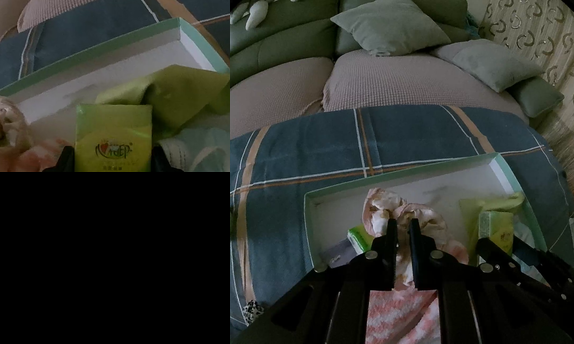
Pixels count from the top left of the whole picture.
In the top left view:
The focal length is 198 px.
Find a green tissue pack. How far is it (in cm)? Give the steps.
Position in the image: (114, 156)
Opposite edges: (74, 154), (151, 157)
Apparent span = sqrt((151 - 74)^2 + (157 - 154)^2) = 77 px
Physical span: about 4.4 cm
Distance = focal length * physical span / apparent span = 198 * 4.4 / 77 = 11.3 cm
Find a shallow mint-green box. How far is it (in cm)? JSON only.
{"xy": [117, 40], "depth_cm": 19.2}
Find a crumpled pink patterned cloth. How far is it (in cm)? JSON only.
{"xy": [5, 117], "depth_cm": 14.1}
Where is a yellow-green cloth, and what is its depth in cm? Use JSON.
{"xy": [184, 95], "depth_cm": 12.3}
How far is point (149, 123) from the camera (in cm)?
11.3
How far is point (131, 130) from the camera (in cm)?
11.2
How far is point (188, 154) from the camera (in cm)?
10.9
